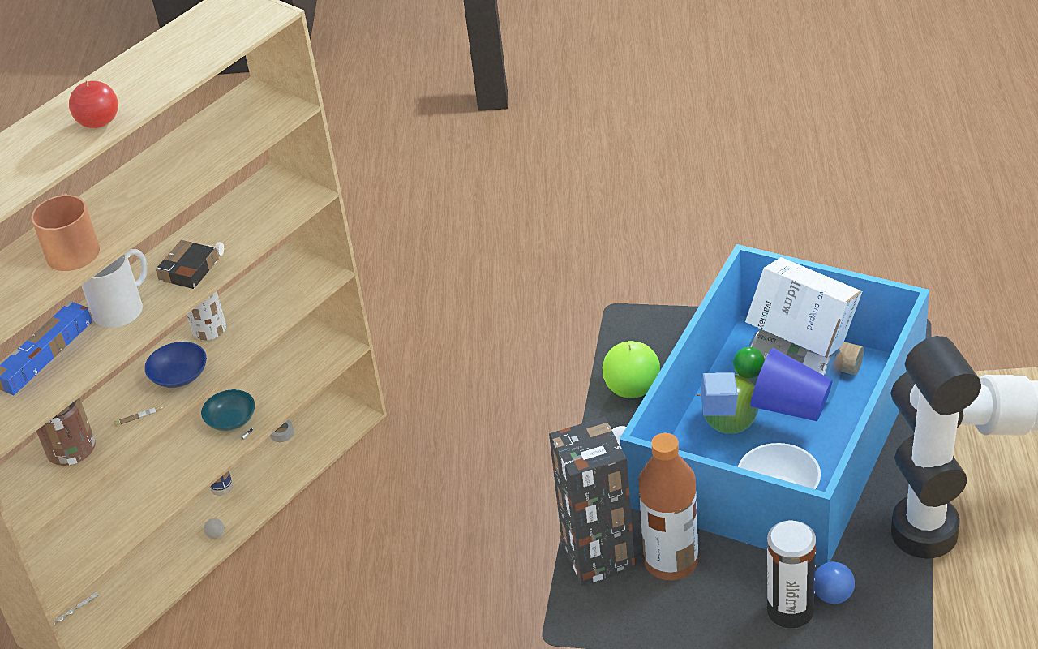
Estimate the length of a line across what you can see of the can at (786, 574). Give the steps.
Real span ~ 5.2 cm
Edge pixels: (767, 574), (814, 574)
Span in pixels = 814 - 767 = 47 px
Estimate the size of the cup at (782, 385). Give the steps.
Real span ~ 8.6 cm
Edge pixels: (758, 376), (824, 402)
Span in pixels = sqrt((824 - 758)**2 + (402 - 376)**2) = 71 px
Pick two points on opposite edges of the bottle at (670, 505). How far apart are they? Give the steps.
Real span ~ 6.3 cm
Edge pixels: (641, 507), (696, 505)
Span in pixels = sqrt((696 - 641)**2 + (507 - 505)**2) = 55 px
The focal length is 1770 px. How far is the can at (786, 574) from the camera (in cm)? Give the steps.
Distance from the camera = focal length * real span / span in pixels = 1770 * 5.2 / 47 = 195.8 cm
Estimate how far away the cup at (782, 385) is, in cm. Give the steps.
Distance from the camera = focal length * real span / span in pixels = 1770 * 8.6 / 71 = 214.4 cm
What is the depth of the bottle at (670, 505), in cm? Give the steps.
Distance from the camera = focal length * real span / span in pixels = 1770 * 6.3 / 55 = 202.7 cm
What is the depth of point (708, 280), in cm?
384.9
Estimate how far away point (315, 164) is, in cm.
322.7
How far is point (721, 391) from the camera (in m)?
2.146
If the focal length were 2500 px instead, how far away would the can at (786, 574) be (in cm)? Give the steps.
Distance from the camera = focal length * real span / span in pixels = 2500 * 5.2 / 47 = 276.6 cm
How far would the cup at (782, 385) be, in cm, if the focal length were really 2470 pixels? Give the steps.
Distance from the camera = focal length * real span / span in pixels = 2470 * 8.6 / 71 = 299.2 cm
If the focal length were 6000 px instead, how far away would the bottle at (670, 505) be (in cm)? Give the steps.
Distance from the camera = focal length * real span / span in pixels = 6000 * 6.3 / 55 = 687.3 cm
